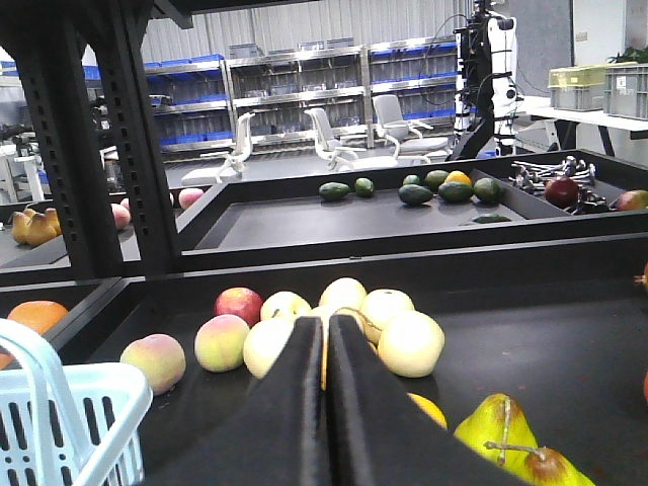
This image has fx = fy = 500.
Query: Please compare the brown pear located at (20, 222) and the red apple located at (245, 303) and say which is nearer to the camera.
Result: red apple
